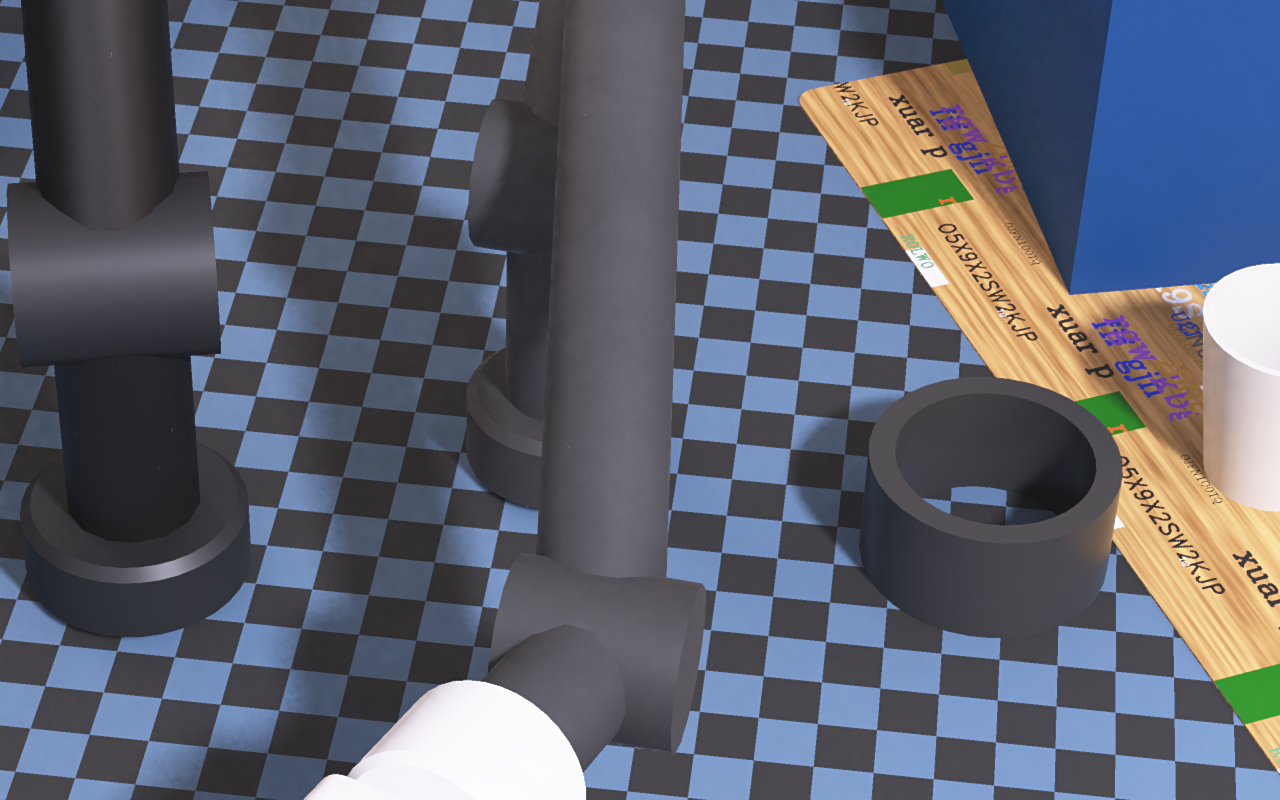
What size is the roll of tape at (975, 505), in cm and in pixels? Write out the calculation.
True size: about 9.3 cm
Endpoints: (864, 494), (1114, 520)
Size in the image = sqrt((1114 - 864)^2 + (520 - 494)^2) = 251 px
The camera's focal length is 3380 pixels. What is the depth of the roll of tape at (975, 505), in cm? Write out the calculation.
Depth = focal length * true size / size in the image = 3380 * 9.3 / 251 = 125.2 cm
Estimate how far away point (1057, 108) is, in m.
1.42
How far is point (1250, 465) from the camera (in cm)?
131.0
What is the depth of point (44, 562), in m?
1.24
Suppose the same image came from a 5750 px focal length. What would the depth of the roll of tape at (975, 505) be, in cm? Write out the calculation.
Depth = focal length * true size / size in the image = 5750 * 9.3 / 251 = 213.0 cm
